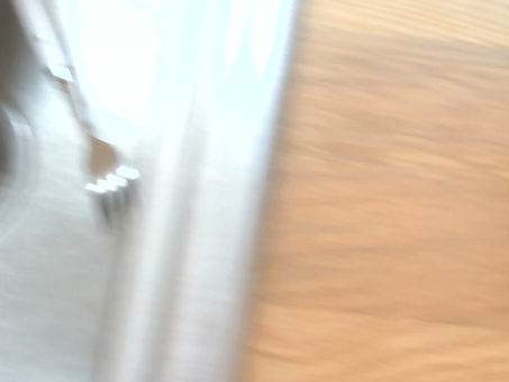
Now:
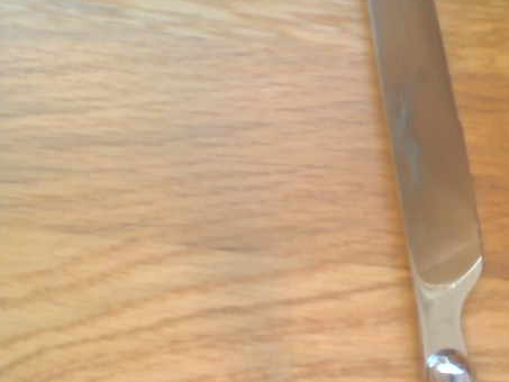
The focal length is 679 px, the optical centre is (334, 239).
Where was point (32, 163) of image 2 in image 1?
[320, 262]
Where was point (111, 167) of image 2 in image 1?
[374, 266]
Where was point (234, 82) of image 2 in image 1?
[459, 207]
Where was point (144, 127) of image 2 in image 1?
[396, 238]
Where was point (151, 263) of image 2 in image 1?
[399, 332]
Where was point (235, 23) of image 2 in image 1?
[460, 166]
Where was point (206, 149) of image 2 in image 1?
[438, 254]
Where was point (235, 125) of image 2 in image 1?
[459, 237]
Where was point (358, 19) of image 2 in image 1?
out of view
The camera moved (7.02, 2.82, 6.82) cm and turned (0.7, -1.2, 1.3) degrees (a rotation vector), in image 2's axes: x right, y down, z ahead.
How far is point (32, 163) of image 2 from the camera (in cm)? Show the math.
Same point in image 1: (320, 262)
Lens distortion: small
Without the rotation = (320, 262) rotated by (-0.7, 1.2, -1.3) degrees = (335, 270)
Parallax in x = 335 - 32 = 303 px
Pixels from centre = 335 - 334 = 1 px
Depth = (focal length × move right - pixels from centre × move ahead) / parallax = (679 × 7.02 - 1 × 6.82) / 303 = (4766.58 - 6.82) / 303 = 4759.76 / 303 = 15.7 cm
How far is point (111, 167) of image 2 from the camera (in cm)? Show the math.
Same point in image 1: (374, 266)
Lens distortion: small
Without the rotation = (374, 266) rotated by (-0.7, 1.2, -1.3) degrees = (389, 273)
Parallax in x = 389 - 111 = 278 px
Pixels from centre = 389 - 334 = 55 px
Depth = (focal length × move right - pixels from centre × move ahead) / parallax = (679 × 7.02 - 55 × 6.82) / 278 = (4766.58 - 375.1) / 278 = 4391.48 / 278 = 15.8 cm
